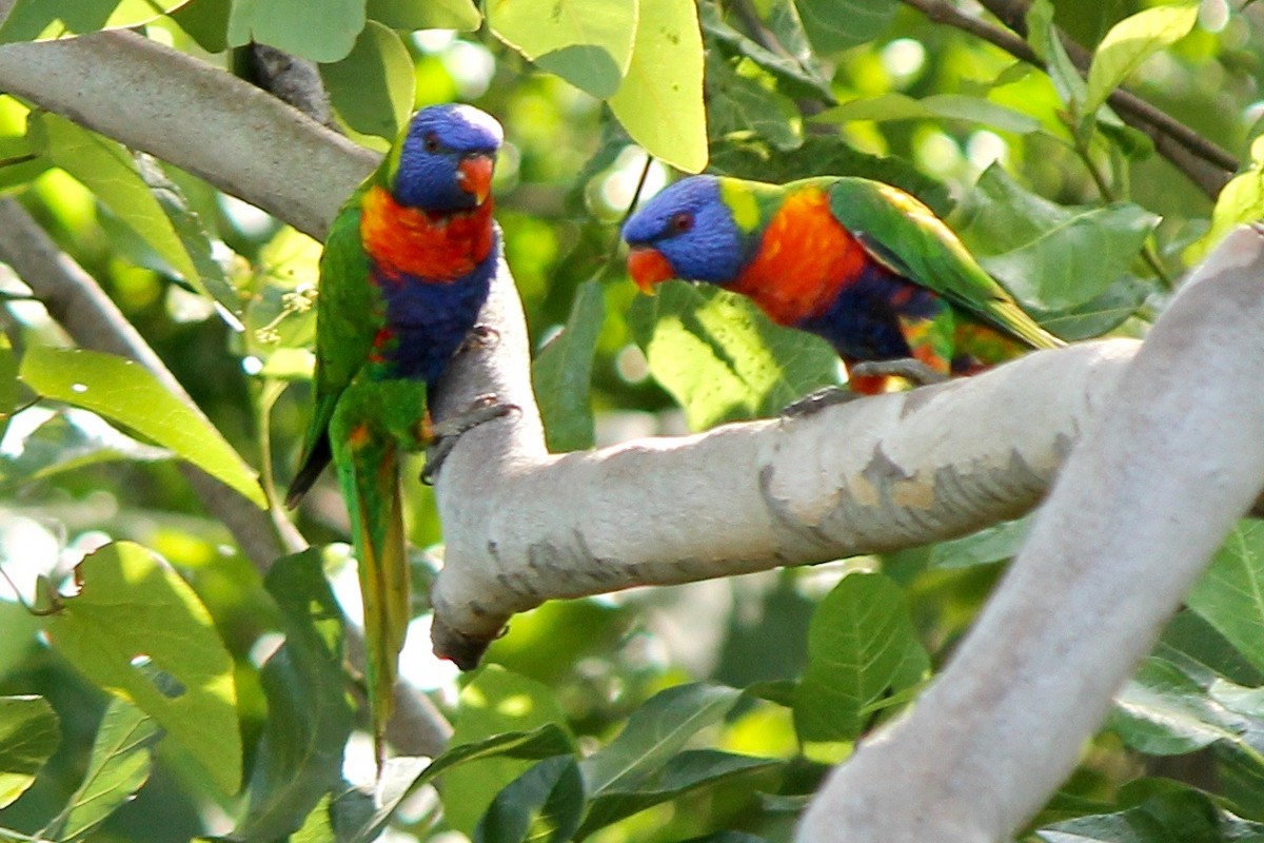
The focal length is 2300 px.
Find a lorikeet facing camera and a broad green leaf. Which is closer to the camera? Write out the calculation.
Lorikeet facing camera: pixel (397, 342), depth ≈ 99.0 cm
Broad green leaf: pixel (153, 651), depth ≈ 84.0 cm
Depths: 84.0 < 99.0
Closer to the camera: broad green leaf
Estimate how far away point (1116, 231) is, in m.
0.835
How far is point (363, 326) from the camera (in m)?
1.012
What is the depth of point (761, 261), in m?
0.928
